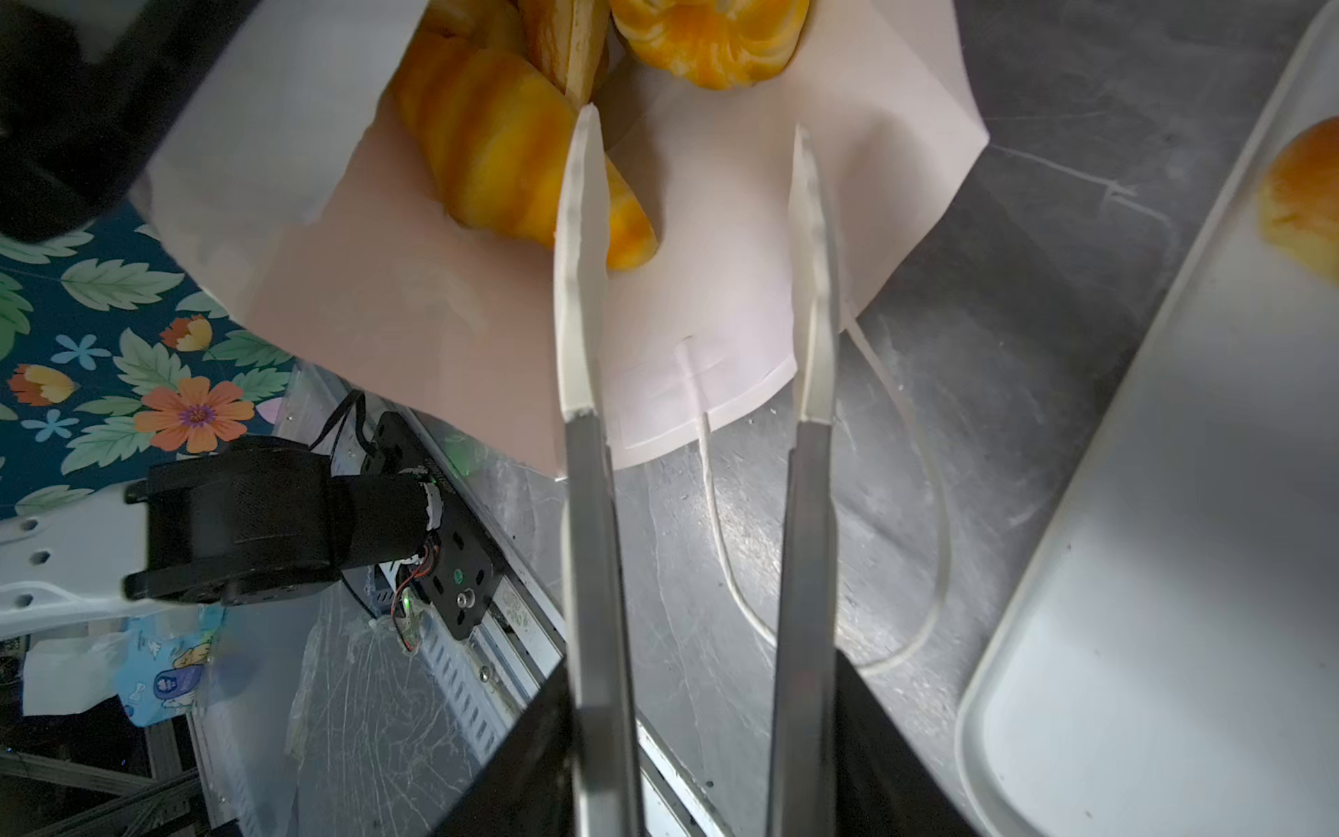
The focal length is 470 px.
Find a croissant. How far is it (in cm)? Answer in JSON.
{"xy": [722, 44], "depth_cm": 16.3}
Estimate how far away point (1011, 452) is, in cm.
18.9
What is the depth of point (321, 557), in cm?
27.9
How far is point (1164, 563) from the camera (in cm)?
16.2
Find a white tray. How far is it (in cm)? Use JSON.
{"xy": [1151, 713], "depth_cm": 16.1}
